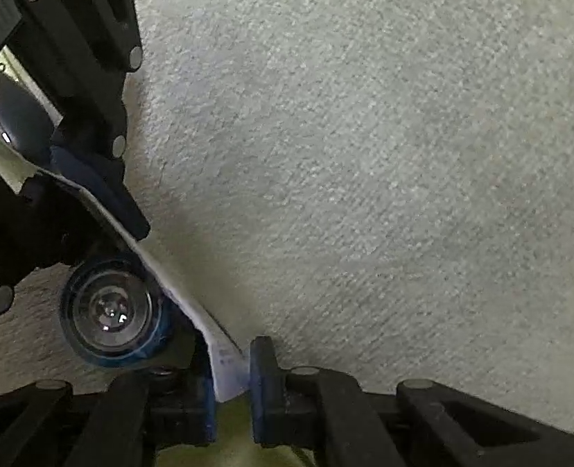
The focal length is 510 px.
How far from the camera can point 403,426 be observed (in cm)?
8.6

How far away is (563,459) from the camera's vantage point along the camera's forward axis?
0.060 m

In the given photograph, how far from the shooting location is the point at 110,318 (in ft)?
0.427

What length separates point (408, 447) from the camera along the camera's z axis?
83 mm

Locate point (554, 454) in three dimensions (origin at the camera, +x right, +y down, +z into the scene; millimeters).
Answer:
(39, 31, 62)

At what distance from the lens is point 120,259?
13.8cm

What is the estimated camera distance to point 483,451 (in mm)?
65

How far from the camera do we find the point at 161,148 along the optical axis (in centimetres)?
15.3

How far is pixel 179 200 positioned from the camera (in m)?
0.152

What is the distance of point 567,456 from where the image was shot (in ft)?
0.200
